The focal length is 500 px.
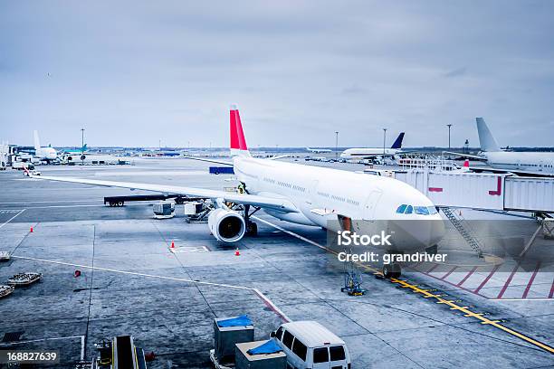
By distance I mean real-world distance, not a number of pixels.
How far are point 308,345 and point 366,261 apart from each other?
46.3 ft

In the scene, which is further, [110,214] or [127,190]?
[127,190]

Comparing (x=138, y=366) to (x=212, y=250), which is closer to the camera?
(x=138, y=366)

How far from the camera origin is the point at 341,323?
17438 millimetres

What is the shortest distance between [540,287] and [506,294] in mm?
2353

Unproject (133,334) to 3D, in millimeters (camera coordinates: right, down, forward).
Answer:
(-4684, 4891, 16375)

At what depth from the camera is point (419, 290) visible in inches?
840

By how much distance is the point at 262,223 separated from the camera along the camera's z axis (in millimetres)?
40625

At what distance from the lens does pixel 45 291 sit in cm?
2103

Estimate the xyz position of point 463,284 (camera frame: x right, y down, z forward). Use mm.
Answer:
(8392, 4490, 22516)

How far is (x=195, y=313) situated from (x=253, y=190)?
2231 cm

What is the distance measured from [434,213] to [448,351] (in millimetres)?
7836

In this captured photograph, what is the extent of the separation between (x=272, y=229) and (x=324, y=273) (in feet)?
45.0

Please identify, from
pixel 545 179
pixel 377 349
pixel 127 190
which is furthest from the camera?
pixel 127 190

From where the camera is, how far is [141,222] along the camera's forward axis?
4028cm

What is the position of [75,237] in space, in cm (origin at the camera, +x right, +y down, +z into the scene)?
(-1350, 355, 3362)

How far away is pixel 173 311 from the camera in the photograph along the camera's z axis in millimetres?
18594

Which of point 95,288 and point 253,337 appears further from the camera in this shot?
point 95,288

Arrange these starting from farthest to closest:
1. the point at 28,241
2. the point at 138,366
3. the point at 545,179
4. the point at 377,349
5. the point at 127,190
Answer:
the point at 127,190 → the point at 28,241 → the point at 545,179 → the point at 377,349 → the point at 138,366

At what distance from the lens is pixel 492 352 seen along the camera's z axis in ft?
49.7

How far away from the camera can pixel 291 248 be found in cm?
3050

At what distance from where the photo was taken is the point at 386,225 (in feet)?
72.3

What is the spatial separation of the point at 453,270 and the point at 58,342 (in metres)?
18.1
